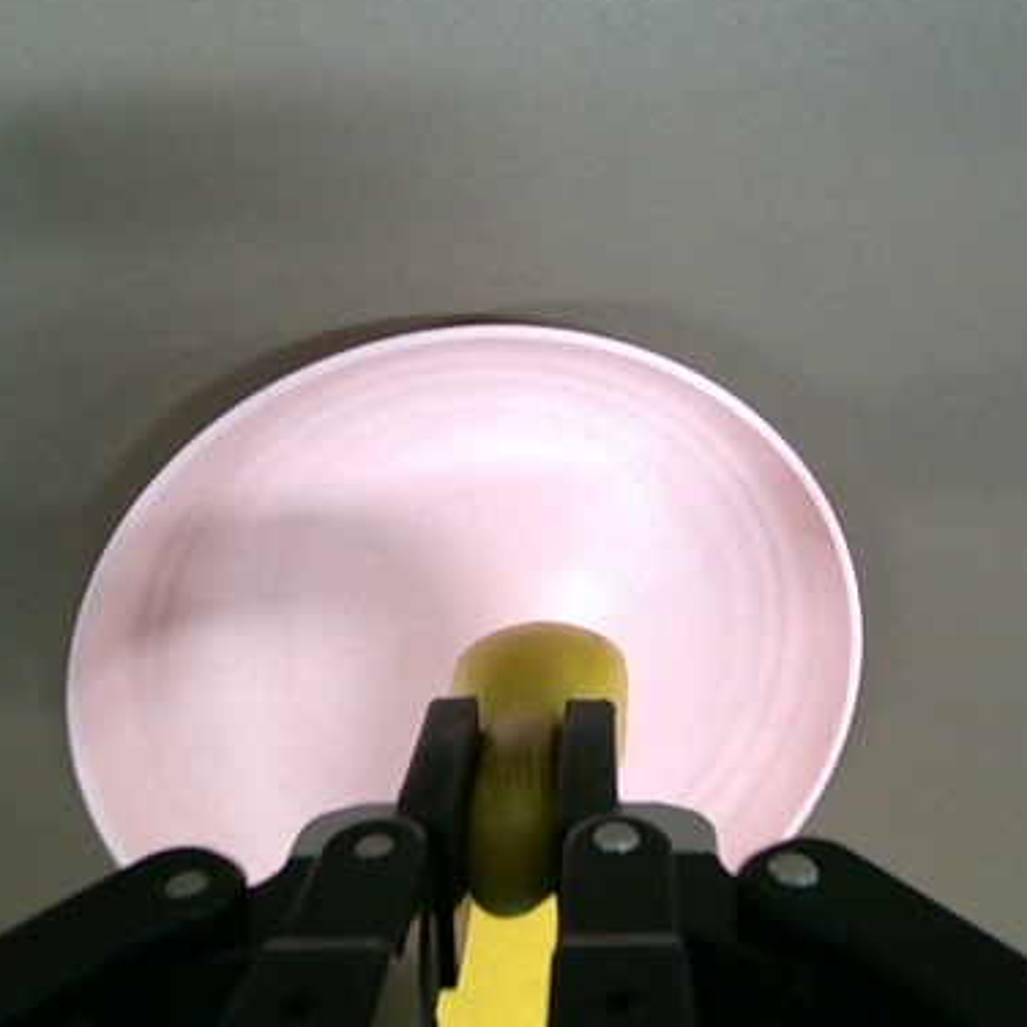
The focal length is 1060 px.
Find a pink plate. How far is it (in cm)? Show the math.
Position in the image: (449, 484)
Edges: (82, 610), (852, 588)
Size in the image = √((852 − 82)² + (610 − 588)²) = 770 px
Physical size ≈ 18.7 cm
Depth = focal length × physical size / size in the image = 1060 × 18.7 / 770 = 25.7 cm
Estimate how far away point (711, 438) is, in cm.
26.5
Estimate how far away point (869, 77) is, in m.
0.260
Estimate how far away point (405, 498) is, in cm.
26.6
